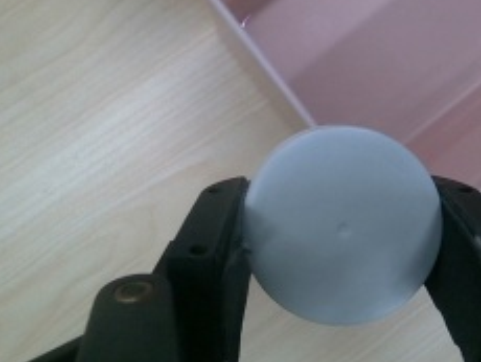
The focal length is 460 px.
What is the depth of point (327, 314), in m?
0.092
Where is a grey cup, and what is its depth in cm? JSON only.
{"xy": [341, 222], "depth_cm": 9.0}
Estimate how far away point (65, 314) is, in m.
0.297
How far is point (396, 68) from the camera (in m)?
0.302
